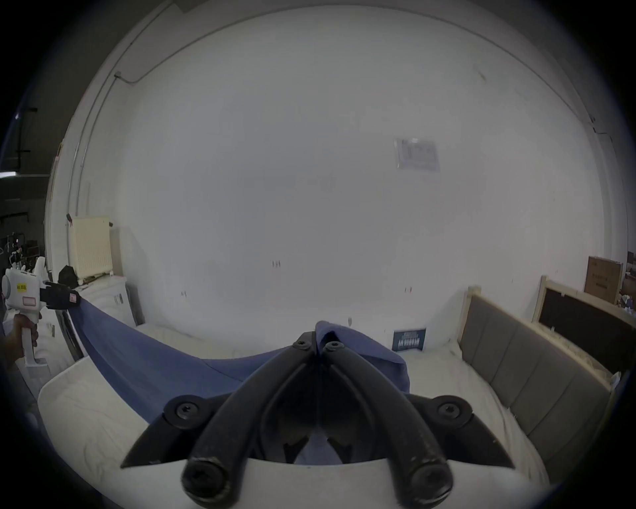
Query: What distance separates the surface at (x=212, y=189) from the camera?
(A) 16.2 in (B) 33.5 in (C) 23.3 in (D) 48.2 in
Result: B
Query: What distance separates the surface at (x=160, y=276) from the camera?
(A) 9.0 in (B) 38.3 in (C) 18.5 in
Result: B
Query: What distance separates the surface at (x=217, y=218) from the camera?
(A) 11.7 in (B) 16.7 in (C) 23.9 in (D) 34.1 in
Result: D
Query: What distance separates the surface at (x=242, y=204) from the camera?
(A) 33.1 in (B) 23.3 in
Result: A
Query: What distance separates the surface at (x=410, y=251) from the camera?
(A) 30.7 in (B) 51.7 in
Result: A
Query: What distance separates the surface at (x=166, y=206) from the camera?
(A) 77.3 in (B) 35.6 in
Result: B
